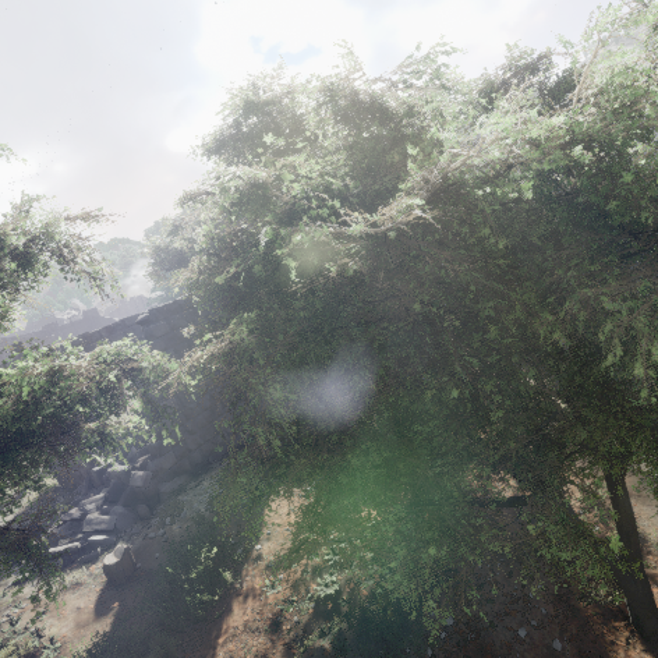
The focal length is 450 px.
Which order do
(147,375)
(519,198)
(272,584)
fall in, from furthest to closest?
(272,584)
(147,375)
(519,198)

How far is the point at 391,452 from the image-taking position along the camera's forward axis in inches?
206

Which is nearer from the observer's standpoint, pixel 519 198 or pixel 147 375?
pixel 519 198

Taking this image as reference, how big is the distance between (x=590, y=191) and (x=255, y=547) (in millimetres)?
8583

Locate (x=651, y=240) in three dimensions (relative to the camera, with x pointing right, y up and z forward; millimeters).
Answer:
(1899, 525, 2653)

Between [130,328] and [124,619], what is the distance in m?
11.4

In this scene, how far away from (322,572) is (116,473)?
6.84 metres

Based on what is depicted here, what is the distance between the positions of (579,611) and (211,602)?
5.89 m

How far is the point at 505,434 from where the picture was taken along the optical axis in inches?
161

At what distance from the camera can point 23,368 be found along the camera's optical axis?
3908 millimetres

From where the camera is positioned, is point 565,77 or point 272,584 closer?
point 565,77

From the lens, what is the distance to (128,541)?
34.6ft

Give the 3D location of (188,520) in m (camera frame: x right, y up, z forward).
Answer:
(-3.30, -4.48, 10.55)

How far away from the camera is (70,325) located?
5269 cm

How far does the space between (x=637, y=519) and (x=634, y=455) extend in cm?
530

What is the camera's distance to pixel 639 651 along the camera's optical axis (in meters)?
5.92

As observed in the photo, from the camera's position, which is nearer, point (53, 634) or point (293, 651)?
point (293, 651)

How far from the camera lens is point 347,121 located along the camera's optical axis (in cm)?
449

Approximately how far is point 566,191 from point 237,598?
836 cm

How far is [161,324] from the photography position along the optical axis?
12.4 m

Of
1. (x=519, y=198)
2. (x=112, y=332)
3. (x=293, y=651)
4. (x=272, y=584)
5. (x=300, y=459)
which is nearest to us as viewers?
(x=519, y=198)

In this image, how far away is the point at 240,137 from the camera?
903 centimetres

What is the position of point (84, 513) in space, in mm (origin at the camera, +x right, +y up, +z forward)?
(-6160, -4627, 11252)
